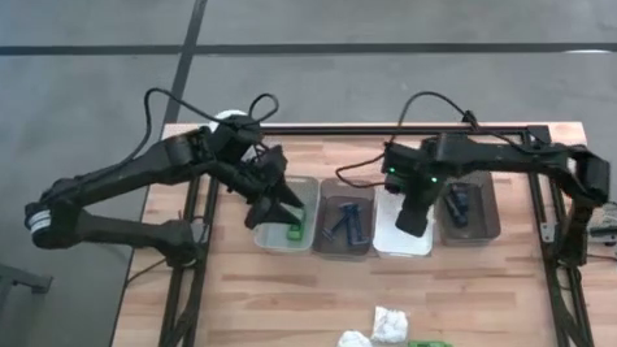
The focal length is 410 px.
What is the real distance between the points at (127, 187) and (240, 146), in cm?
19.6
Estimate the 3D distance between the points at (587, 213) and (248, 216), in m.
0.62
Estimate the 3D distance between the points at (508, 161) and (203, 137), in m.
0.52
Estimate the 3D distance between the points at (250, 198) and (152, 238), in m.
0.26
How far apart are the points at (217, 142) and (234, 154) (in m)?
0.03
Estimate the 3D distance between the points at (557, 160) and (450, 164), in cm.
17.2
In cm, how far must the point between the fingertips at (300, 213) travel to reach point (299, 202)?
3.0
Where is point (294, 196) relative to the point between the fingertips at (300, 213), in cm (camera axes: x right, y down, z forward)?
-1.5, -3.3, 1.3
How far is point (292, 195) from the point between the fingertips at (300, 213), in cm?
4.2
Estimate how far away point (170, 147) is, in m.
0.68
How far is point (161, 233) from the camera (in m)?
0.88
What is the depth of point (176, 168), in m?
0.67
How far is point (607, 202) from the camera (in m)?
0.69
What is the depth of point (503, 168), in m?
0.71
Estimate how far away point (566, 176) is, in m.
0.67
